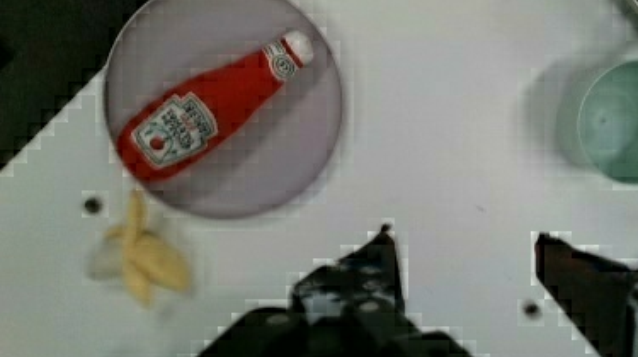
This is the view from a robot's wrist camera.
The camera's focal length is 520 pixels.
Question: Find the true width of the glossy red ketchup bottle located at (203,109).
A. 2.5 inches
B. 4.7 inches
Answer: A

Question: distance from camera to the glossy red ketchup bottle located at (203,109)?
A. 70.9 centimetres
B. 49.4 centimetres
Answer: B

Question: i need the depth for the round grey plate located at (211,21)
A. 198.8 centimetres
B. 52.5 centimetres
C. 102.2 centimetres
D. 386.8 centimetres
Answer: B

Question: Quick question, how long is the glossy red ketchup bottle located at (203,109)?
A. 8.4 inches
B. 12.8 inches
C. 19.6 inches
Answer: A

